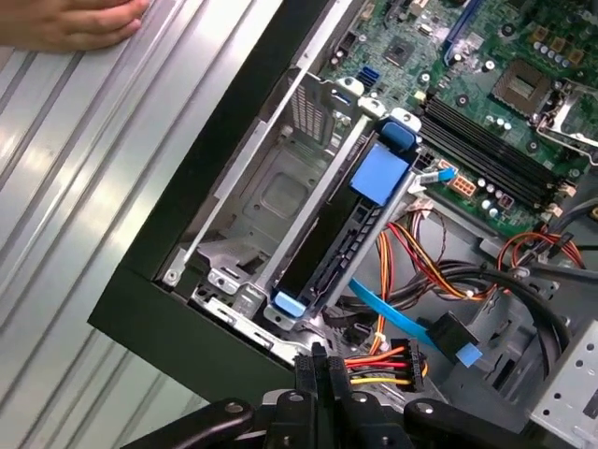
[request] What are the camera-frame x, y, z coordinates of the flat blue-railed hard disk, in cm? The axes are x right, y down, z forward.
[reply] (1.8, 1.0, 19.9)
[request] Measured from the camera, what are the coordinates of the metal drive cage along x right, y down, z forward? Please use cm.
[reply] (-2.5, -3.9, 34.9)
